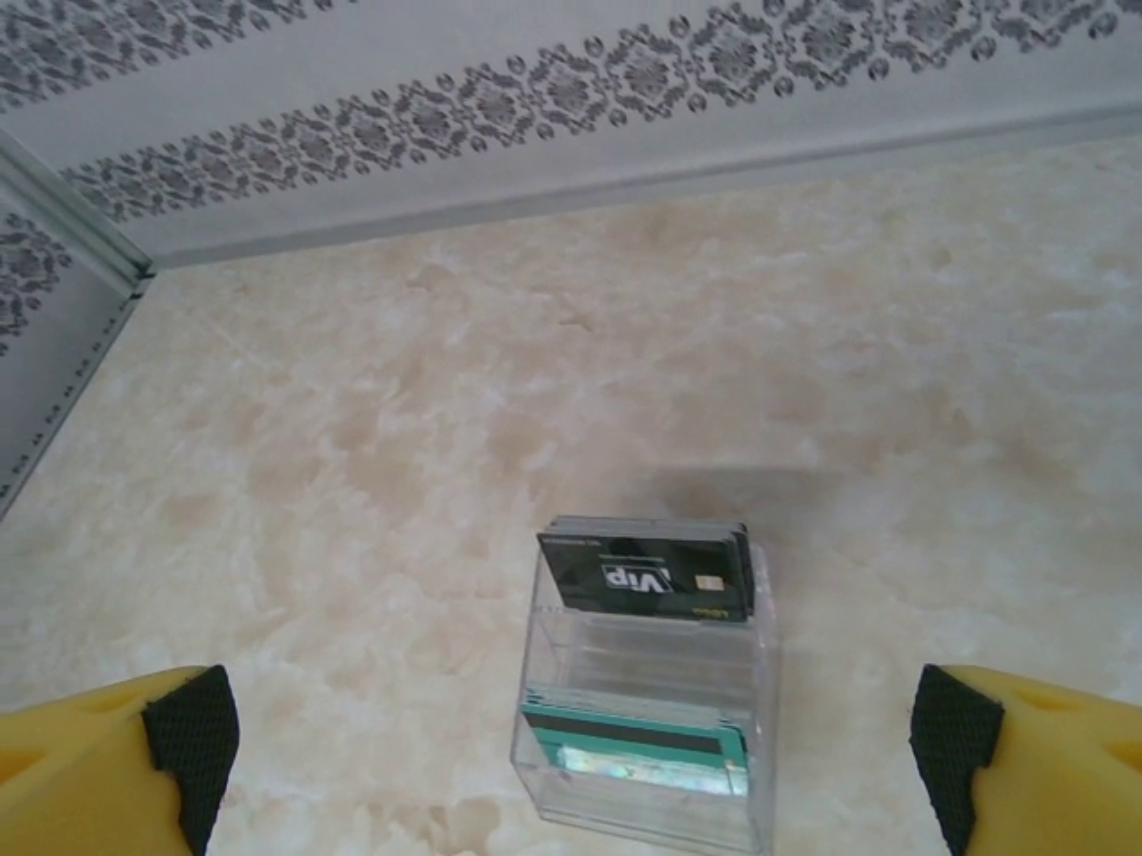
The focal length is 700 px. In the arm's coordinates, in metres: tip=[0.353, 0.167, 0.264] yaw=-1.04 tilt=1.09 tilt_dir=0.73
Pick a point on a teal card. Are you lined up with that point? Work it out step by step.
Teal card: pixel (634, 740)
Going straight down, the gripper lands at: (791, 844)
Offset right in the image ≈ -0.053 m
Offset up in the image ≈ 0.037 m
Image right, in the arm's axes = (cos(yaw), sin(yaw)) = (cos(-1.04), sin(-1.04)) = (0.506, -0.862)
Image up, in the arm's axes = (-sin(yaw), cos(yaw)) = (0.862, 0.506)
Move = offset right · image right + offset up · image up = -0.053 · (0.506, -0.862) + 0.037 · (0.862, 0.506) = (0.005, 0.064) m
Goal = tip + move = (0.353, 0.167) + (0.005, 0.064) = (0.358, 0.231) m
Length of the move = √(0.005² + 0.064²) = 0.064 m
Lined up (within 0.02 m)? 0.064 ≥ 0.02, so no
